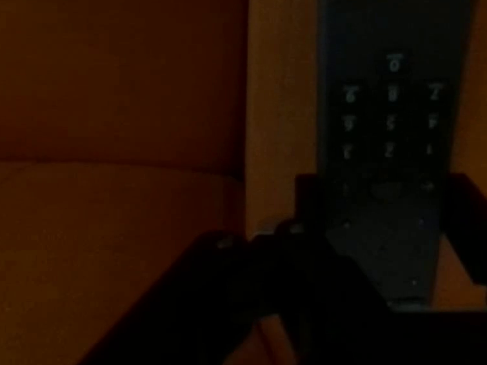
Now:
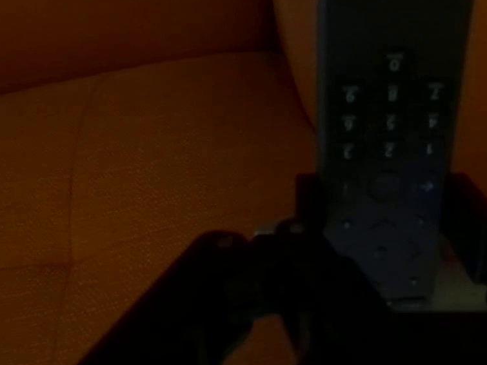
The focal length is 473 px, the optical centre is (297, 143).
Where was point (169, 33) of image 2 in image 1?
[113, 134]
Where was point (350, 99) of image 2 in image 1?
moved
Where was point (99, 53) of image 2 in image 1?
[20, 139]
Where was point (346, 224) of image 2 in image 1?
moved
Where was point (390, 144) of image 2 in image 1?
moved
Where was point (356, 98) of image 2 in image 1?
moved
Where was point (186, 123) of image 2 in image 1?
[86, 274]
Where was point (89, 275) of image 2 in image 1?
out of view
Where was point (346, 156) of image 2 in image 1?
moved
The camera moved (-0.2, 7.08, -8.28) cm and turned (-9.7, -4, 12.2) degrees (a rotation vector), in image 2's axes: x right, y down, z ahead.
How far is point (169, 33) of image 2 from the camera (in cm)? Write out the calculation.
Same point in image 1: (113, 134)
Lens distortion: small
Without the rotation = (113, 134) rotated by (9.7, 4, -12.2) degrees = (142, 90)
Shift in y = 90 - 33 = 57 px
Pixels from centre = 90 - 143 = -53 px
Depth = (focal length · move down - pixels from centre · move ahead) / shift = (473 · 7.08 - (-53) · (-8.28)) / 57 = (3348.84 - 438.84) / 57 = 2910 / 57 = 51.1 cm
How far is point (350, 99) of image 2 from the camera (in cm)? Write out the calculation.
Same point in image 1: it moved, so can't triangulate
Depth ≈ 15.3 cm
